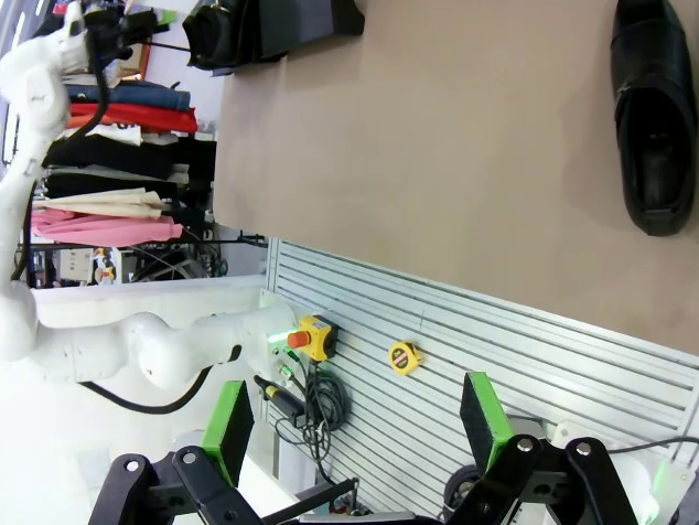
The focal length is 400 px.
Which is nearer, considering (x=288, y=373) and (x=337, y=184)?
(x=337, y=184)

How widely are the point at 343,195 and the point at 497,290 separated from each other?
0.30 metres

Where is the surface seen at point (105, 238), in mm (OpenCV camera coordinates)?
(-1089, -109, 1563)

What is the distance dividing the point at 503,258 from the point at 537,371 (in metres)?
0.22

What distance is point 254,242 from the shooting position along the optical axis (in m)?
2.34

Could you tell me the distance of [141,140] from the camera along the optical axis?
1.55 metres

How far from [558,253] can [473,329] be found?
26.4 cm

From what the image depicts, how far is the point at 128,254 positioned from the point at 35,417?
2.19 metres

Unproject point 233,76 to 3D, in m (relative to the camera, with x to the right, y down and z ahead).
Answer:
(-0.294, -0.471, 0.915)

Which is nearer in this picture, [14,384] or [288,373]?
[288,373]

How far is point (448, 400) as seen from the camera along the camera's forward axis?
2.211 ft

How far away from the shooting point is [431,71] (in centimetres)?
50.1

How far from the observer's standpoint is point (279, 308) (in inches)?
38.65

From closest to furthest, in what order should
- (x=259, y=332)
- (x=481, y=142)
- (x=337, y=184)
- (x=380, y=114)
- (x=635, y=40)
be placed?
(x=635, y=40) < (x=481, y=142) < (x=380, y=114) < (x=337, y=184) < (x=259, y=332)

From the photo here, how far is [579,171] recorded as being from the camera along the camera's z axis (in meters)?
0.37

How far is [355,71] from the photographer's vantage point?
0.61 m

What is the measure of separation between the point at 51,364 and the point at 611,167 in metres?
0.92

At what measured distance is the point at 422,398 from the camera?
71.9cm

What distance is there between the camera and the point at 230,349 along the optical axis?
0.86m

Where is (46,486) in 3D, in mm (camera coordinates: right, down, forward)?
(-1448, 1062, 1291)

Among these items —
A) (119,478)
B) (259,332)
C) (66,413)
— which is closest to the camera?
(119,478)

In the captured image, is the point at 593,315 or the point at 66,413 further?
the point at 66,413

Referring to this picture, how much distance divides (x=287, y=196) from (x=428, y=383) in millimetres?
440
